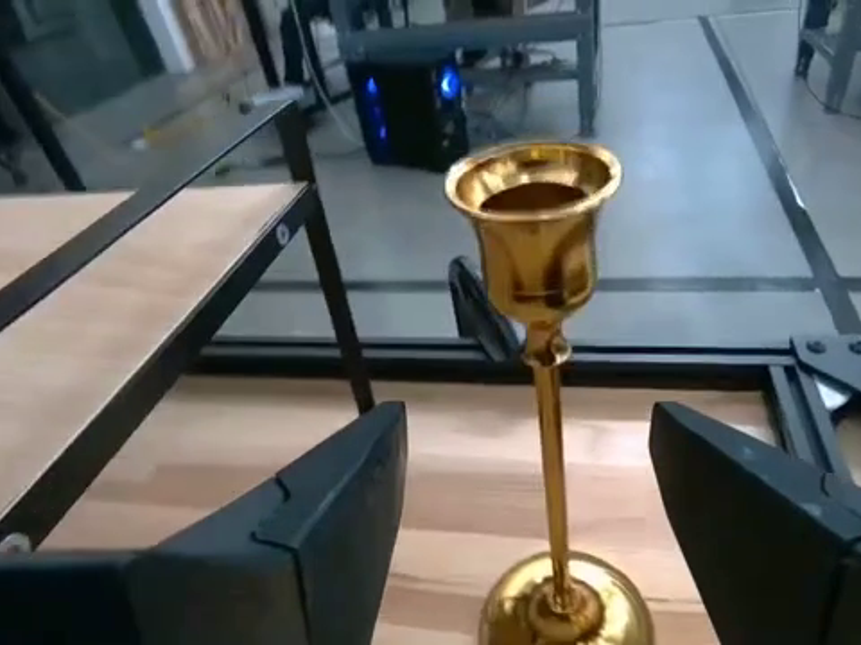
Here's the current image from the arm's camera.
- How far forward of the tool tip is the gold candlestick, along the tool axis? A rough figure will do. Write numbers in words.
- two centimetres
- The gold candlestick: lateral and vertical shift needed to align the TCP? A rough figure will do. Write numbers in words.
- left: zero centimetres; up: four centimetres
